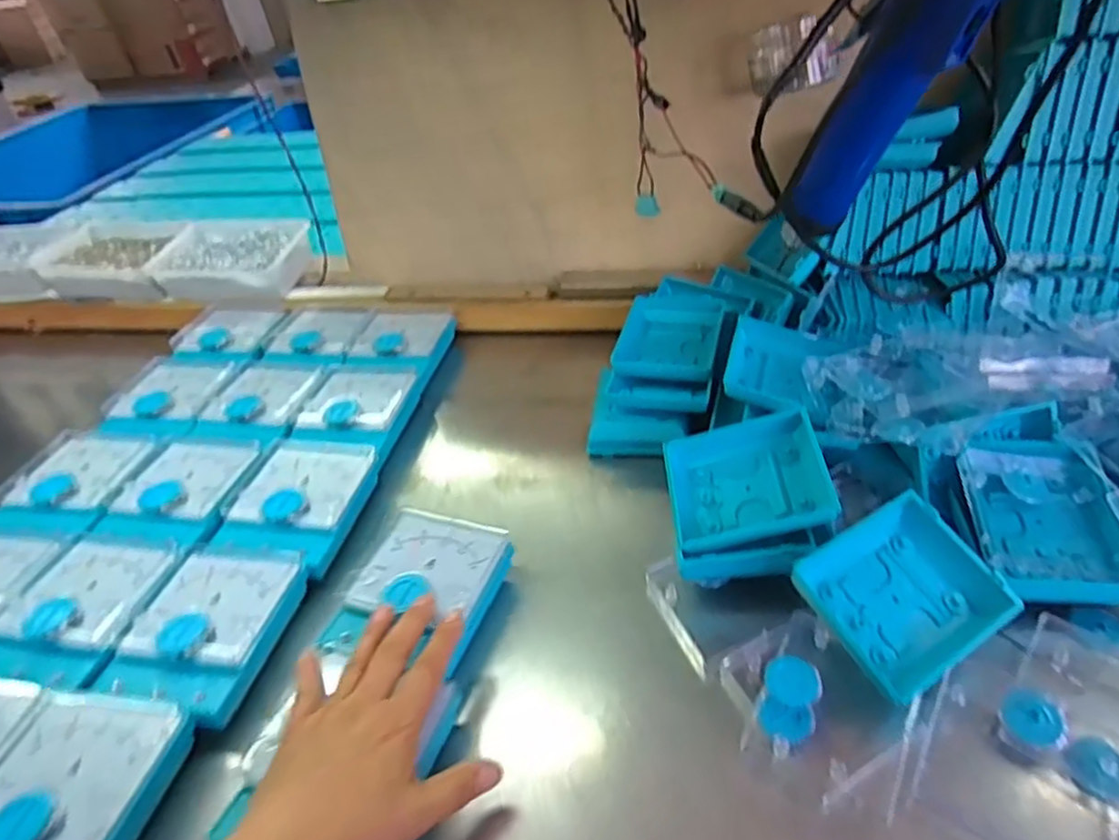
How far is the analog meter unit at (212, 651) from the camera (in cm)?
46.6
